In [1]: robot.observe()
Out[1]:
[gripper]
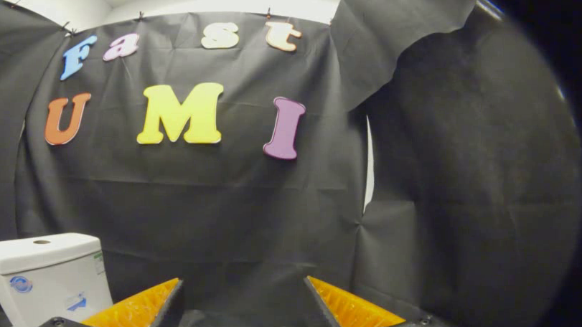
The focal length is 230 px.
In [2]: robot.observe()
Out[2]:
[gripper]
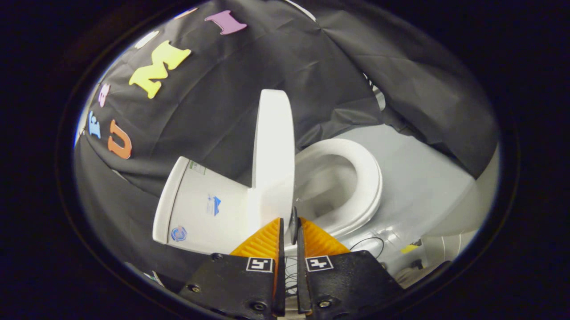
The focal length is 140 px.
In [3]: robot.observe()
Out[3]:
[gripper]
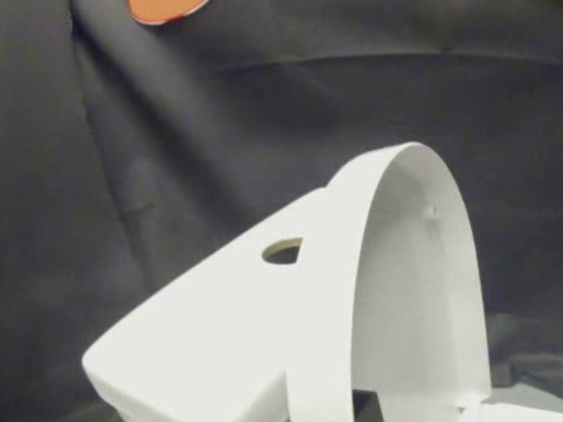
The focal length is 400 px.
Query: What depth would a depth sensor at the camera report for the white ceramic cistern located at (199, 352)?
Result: Depth: 22.5 cm.
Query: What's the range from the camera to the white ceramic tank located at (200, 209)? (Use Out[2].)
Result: I'd say 36.0 cm.
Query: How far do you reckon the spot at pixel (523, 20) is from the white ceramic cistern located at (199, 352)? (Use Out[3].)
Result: It's about 80.3 cm.
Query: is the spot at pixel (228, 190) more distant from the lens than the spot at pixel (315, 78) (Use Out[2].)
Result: no
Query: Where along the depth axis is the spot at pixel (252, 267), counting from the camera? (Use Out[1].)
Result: Depth: 90.8 cm.
